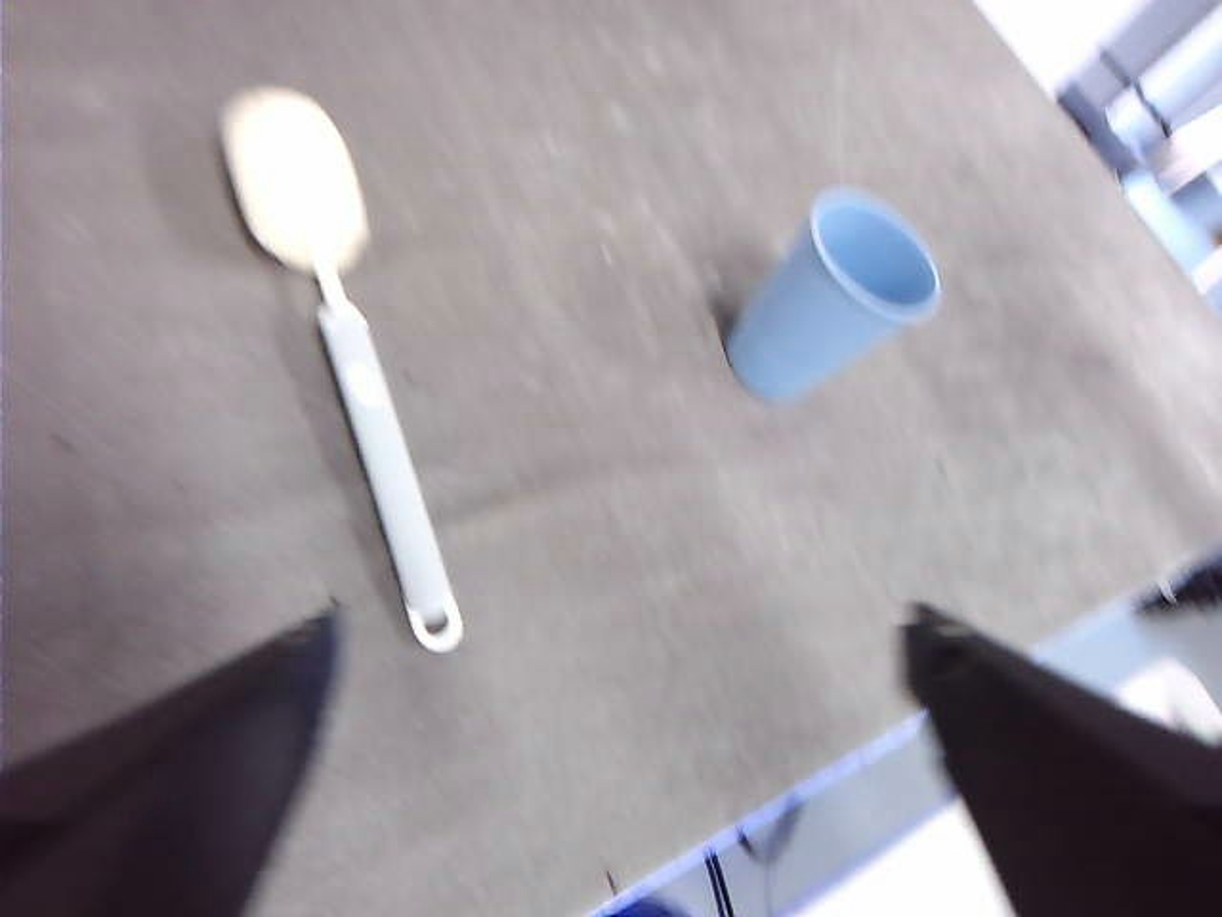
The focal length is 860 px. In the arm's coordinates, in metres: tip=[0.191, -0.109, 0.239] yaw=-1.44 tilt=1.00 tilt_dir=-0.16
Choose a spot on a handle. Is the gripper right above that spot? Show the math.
Handle: pixel (434, 619)
Where the gripper would land: (361, 865)
Error right in the picture ≈ 0.014 m
Error up in the picture ≈ 0.094 m
Picture right, in the arm's axes = (cos(yaw), sin(yaw)) = (cos(-1.44), sin(-1.44)) = (0.130, -0.991)
Picture up, in the arm's axes = (-sin(yaw), cos(yaw)) = (0.991, 0.130)
Move = error right · picture right + error up · picture up = 0.014 · (0.130, -0.991) + 0.094 · (0.991, 0.130) = (0.095, -0.002) m
Target = tip + move = (0.191, -0.109) + (0.095, -0.002) = (0.286, -0.111) m
Length of the move = √(0.095² + (-0.002)²) = 0.095 m
Lined up (within 0.02 m)? 0.095 ≥ 0.02, so no
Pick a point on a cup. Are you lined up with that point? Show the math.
Cup: pixel (821, 316)
Where the gripper would land: (361, 865)
Error right in the picture ≈ 0.180 m
Error up in the picture ≈ 0.259 m
Picture right, in the arm's axes = (cos(yaw), sin(yaw)) = (cos(-1.44), sin(-1.44)) = (0.130, -0.991)
Picture up, in the arm's axes = (-sin(yaw), cos(yaw)) = (0.991, 0.130)
Move = error right · picture right + error up · picture up = 0.180 · (0.130, -0.991) + 0.259 · (0.991, 0.130) = (0.280, -0.145) m
Target = tip + move = (0.191, -0.109) + (0.280, -0.145) = (0.471, -0.254) m
Length of the move = √(0.280² + (-0.145)²) = 0.315 m
Lined up (within 0.02 m)? 0.315 ≥ 0.02, so no
